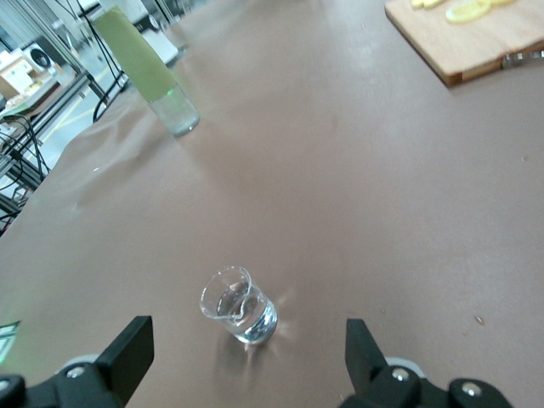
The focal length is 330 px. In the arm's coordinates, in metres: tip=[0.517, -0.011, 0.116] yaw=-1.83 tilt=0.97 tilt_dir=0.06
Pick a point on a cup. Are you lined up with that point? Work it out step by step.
Cup: pixel (253, 312)
Going straight down, the gripper lands at: (328, 389)
Offset right in the picture ≈ -0.046 m
Offset up in the picture ≈ 0.056 m
Picture right, in the arm's axes = (cos(yaw), sin(yaw)) = (cos(-1.83), sin(-1.83)) = (-0.256, -0.967)
Picture up, in the arm's axes = (-sin(yaw), cos(yaw)) = (0.967, -0.256)
Move = offset right · picture right + offset up · picture up = -0.046 · (-0.256, -0.967) + 0.056 · (0.967, -0.256) = (0.066, 0.030) m
New position = tip + move = (0.517, -0.011) + (0.066, 0.030) = (0.583, 0.019) m
Length of the move = √(0.066² + 0.030²) = 0.072 m
Lined up (within 0.02 m)? 0.072 ≥ 0.02, so no
